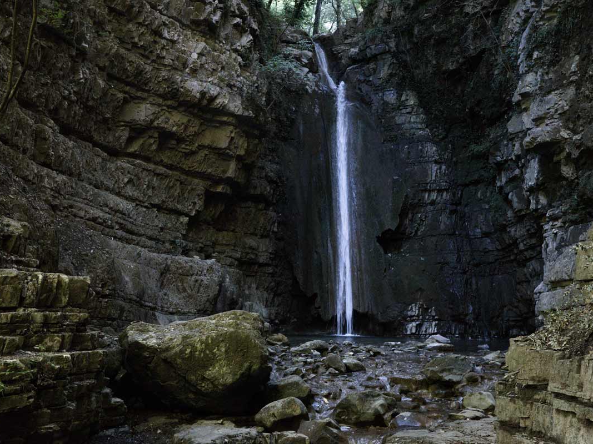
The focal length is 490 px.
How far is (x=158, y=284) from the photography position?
15.2 meters

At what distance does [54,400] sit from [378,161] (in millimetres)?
20395

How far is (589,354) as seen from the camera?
3.93m

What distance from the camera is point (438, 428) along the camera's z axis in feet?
22.8

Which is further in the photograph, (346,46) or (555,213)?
(346,46)

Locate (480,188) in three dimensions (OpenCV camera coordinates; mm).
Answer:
(8606, -1574, 22882)

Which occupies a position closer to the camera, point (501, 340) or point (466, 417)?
point (466, 417)

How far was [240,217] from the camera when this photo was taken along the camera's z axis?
21235mm

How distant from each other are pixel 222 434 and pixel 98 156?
11.5 m

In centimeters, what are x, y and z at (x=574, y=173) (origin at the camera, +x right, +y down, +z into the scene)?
(897, -157, 1580)

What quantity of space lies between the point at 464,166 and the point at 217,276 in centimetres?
1360

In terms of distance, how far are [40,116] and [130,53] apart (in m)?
4.26

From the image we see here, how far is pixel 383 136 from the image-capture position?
24.8m

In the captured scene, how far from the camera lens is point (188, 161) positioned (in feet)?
59.7

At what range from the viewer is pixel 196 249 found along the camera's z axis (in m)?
18.9

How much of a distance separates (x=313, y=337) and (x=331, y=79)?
1431 centimetres

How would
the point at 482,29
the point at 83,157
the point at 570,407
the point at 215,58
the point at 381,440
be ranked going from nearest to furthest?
the point at 570,407, the point at 381,440, the point at 83,157, the point at 215,58, the point at 482,29

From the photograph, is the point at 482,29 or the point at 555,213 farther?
the point at 482,29

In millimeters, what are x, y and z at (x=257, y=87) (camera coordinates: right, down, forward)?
(-1545, -5325, 19278)

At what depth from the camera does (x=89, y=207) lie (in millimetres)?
14279

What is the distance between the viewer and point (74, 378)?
6015mm

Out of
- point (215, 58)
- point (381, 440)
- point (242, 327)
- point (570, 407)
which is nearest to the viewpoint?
point (570, 407)

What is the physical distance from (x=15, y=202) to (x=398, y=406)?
8.46 meters
